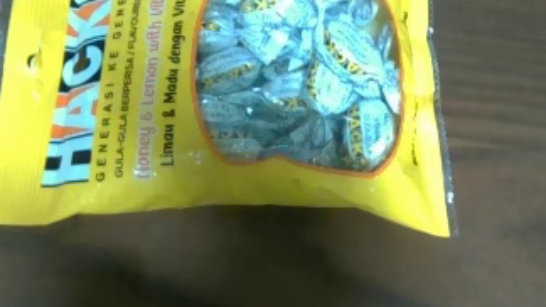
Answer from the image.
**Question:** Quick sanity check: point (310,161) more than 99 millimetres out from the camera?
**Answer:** Yep.

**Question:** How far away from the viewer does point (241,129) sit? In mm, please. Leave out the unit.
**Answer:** 185

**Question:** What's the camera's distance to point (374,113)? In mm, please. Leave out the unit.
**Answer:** 198

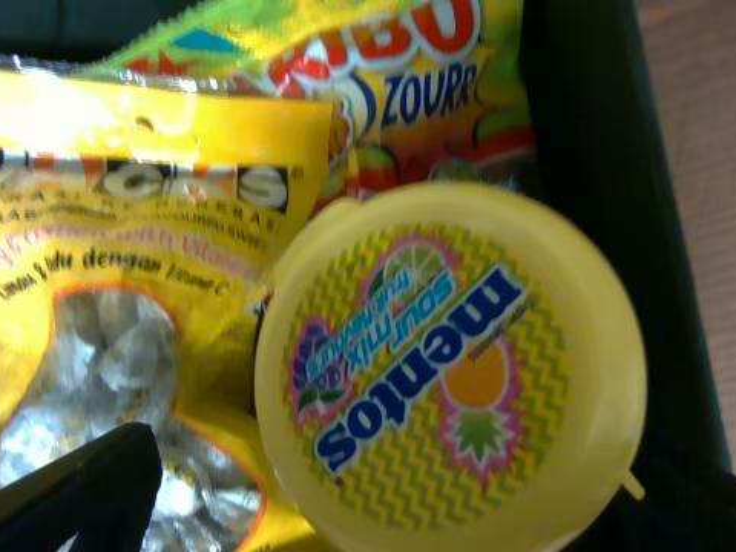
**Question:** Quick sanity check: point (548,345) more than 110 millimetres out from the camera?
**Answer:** Nope.

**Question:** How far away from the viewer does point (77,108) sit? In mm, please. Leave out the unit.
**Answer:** 139

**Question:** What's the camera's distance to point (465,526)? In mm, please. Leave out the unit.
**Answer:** 73

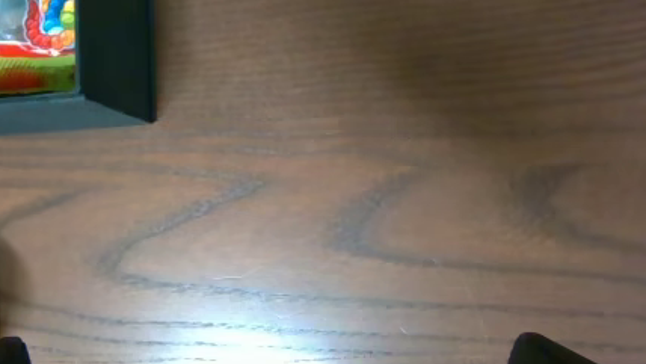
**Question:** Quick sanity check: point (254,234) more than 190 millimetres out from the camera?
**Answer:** Yep.

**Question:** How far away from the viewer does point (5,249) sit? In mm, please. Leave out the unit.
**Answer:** 277

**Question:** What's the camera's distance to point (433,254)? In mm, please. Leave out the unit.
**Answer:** 266

